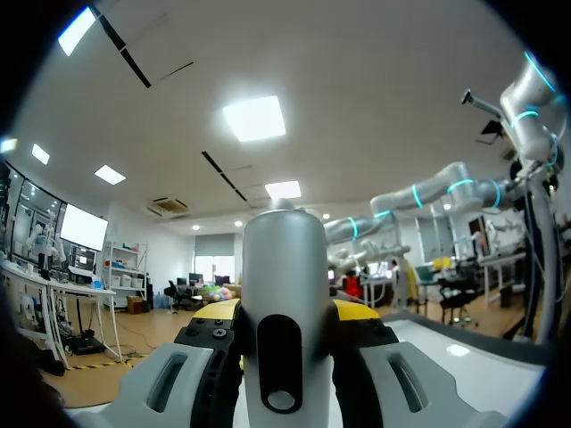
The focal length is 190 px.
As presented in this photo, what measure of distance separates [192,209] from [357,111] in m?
4.06

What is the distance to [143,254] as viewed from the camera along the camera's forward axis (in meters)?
3.78

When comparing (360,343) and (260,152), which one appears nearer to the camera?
(360,343)

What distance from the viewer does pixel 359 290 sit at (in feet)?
14.12

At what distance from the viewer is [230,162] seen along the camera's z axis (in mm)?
2673

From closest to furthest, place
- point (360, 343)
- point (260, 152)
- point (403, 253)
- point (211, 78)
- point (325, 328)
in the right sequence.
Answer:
point (360, 343), point (325, 328), point (211, 78), point (403, 253), point (260, 152)

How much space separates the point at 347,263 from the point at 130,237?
16.602ft

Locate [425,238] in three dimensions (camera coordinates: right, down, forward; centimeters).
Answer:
(425.4, 57.0, 484.3)

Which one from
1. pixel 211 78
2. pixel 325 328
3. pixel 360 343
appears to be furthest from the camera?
pixel 211 78

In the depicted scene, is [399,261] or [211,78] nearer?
[211,78]

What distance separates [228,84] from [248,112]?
1.293 feet

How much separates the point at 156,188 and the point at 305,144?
294.9 cm

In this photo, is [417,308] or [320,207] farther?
[320,207]

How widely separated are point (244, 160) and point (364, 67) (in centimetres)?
206.4

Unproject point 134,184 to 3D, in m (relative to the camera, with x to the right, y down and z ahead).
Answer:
(-3.037, -0.710, 2.711)

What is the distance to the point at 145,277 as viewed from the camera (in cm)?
356.6

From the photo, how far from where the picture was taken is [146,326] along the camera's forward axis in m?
2.19

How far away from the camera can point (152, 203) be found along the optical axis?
3611 millimetres

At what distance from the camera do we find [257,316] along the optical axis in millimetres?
81

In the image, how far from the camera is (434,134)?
1.98m

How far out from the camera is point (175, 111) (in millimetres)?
1566

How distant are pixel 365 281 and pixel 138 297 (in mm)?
5519

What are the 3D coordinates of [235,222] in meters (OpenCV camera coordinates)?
(-1.507, 0.056, 5.046)
